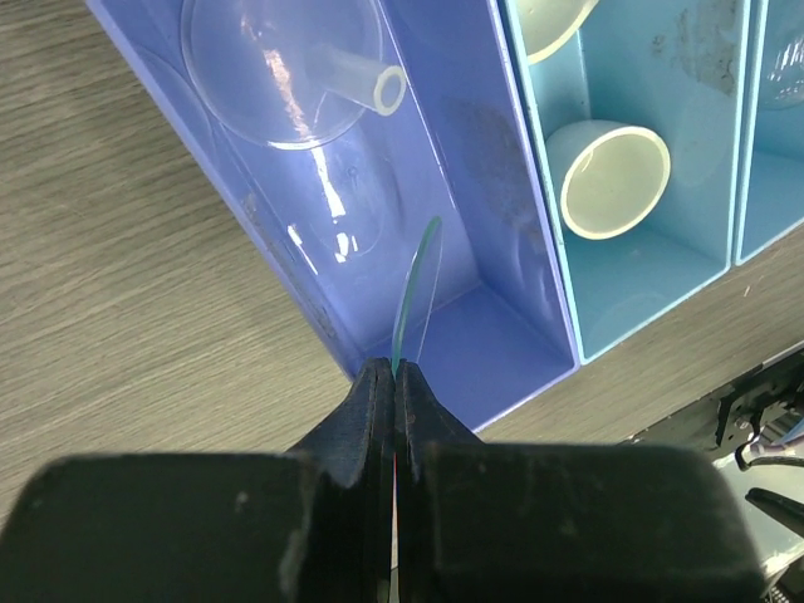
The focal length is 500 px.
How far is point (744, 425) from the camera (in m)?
0.43
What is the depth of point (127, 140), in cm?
15.5
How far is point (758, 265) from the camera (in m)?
0.33
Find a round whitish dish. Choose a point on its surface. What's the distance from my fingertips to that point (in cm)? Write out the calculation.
Where the fingertips would meet: at (392, 364), depth ≈ 14.9 cm
Round whitish dish: at (612, 176), depth ≈ 19.0 cm
Ahead = object depth − fingertip depth = 19.0 − 14.9 = 4.1 cm
Right of the fingertips ≈ 8.5 cm
Down from the fingertips ≈ -6.8 cm
Total distance = √(ahead² + right² + down²) = √(4.1² + 8.5² + (-6.8)²) = 11.6 cm
